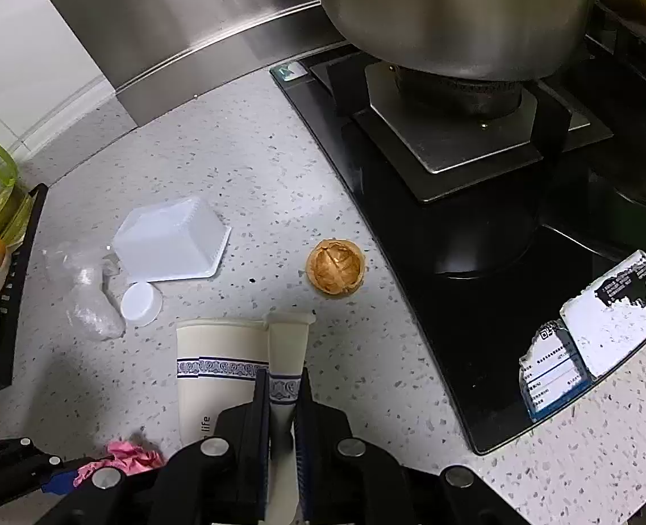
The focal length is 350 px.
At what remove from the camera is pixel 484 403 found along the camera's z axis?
0.509 feet

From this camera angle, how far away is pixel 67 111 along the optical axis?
0.330 meters

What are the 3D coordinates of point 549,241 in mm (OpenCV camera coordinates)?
(145, -16, 190)

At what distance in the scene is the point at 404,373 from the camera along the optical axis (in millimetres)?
178

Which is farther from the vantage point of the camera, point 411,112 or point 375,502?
point 411,112

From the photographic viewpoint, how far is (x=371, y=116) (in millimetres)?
273

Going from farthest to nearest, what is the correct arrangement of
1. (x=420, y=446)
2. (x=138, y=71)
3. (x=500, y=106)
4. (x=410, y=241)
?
(x=138, y=71) > (x=500, y=106) > (x=410, y=241) > (x=420, y=446)

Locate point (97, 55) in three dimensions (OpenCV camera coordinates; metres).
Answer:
(-0.253, -0.257, 0.298)

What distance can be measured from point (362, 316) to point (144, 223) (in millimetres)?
157

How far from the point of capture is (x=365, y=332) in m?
0.194

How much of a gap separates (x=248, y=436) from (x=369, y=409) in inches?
4.14

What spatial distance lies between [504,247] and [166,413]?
23.4cm

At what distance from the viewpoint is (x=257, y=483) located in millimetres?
66

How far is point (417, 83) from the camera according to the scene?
0.866 ft

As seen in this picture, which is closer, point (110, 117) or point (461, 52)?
point (461, 52)

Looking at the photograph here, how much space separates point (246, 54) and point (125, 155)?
194 millimetres

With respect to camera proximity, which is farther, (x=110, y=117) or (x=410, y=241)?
(x=110, y=117)

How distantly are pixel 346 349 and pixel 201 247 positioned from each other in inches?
4.41

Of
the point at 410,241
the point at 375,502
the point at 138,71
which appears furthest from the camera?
the point at 138,71

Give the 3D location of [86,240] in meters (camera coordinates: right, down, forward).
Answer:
(-0.237, -0.028, 0.296)

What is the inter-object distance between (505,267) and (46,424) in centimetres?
35.6

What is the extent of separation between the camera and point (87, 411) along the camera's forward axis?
19.7 centimetres

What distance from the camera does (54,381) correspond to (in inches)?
8.49
